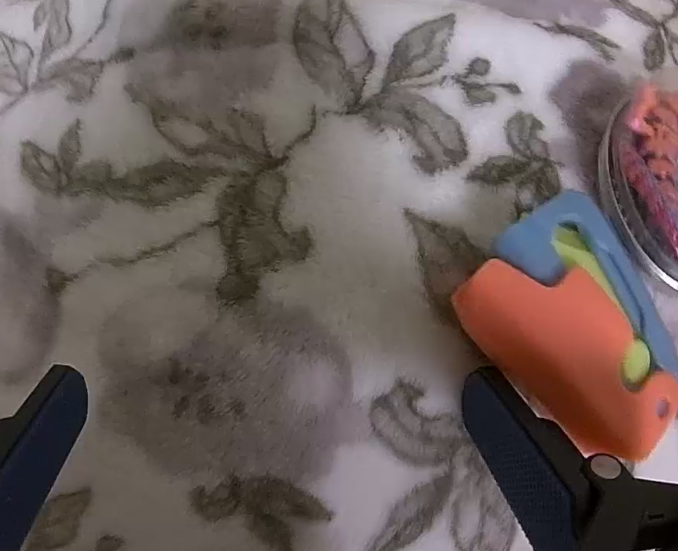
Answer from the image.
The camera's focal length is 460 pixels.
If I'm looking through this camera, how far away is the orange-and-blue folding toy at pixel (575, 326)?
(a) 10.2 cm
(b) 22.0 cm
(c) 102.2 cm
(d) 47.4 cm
a
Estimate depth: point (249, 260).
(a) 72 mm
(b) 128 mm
b
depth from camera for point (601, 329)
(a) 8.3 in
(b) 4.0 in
b
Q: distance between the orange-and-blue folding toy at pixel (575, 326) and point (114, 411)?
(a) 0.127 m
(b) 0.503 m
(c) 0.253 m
a
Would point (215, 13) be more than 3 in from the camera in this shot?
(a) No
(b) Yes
b
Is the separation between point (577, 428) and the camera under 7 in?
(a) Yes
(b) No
a
